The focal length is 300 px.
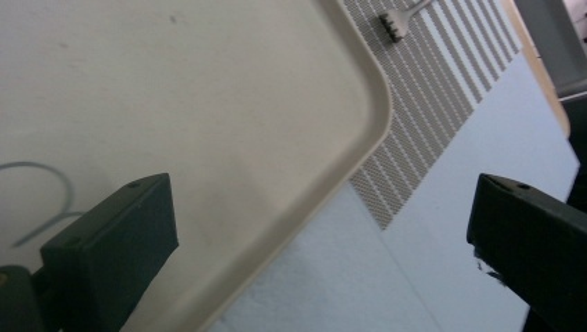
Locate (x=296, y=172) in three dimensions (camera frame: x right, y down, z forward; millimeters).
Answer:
(2, 3, 154)

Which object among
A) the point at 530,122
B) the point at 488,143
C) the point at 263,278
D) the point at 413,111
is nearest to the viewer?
the point at 263,278

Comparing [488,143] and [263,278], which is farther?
[488,143]

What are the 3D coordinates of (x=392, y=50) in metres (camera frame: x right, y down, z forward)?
(0.070, -0.081, 0.212)

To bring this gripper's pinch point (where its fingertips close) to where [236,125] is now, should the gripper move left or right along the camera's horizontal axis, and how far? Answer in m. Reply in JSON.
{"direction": "left", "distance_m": 0.036}

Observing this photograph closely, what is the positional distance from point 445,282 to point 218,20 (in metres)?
0.214

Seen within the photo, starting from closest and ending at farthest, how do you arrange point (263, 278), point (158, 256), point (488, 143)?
point (158, 256), point (263, 278), point (488, 143)

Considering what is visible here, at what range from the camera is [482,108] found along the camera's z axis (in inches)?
10.50

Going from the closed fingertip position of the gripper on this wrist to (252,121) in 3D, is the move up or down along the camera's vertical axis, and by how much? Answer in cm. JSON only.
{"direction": "up", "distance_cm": 2.8}

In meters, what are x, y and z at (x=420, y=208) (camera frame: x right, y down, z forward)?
(0.086, 0.029, 0.203)

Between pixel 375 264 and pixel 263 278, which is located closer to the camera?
pixel 263 278

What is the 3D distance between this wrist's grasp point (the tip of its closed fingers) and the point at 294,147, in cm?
4.7

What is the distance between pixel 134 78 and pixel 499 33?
13.77 inches

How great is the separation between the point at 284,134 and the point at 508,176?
0.233 m

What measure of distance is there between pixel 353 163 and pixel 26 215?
0.450ft

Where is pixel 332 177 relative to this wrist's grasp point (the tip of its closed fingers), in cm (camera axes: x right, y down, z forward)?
(1.2, 0.0, 4.6)

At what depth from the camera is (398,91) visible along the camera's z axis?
8.20 inches

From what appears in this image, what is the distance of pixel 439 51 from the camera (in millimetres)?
243

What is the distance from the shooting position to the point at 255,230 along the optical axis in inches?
5.46

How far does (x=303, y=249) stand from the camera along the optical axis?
0.152 meters

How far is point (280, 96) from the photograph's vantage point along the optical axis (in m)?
0.156

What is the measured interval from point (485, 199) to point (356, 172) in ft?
0.305

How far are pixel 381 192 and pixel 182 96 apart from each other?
12.6 cm

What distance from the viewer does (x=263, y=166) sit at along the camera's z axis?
146mm

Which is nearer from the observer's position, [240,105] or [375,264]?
[240,105]

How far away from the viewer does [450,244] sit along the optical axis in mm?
214

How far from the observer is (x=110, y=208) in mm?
69
